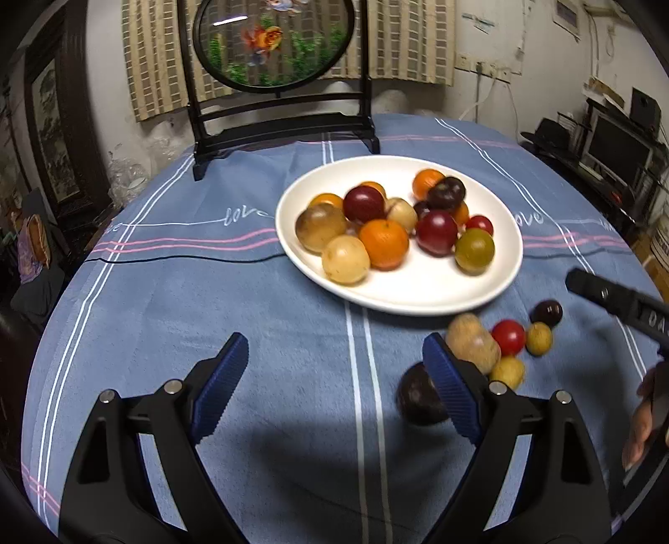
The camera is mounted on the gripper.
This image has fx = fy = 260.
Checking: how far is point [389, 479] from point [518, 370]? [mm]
approx 110 millimetres

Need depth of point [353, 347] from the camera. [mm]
Roughly 180 millimetres.

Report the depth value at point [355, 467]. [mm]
Maybe 118 millimetres.

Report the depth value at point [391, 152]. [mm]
Close to 434 millimetres.

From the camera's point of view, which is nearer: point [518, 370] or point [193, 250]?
The nearer one is point [518, 370].

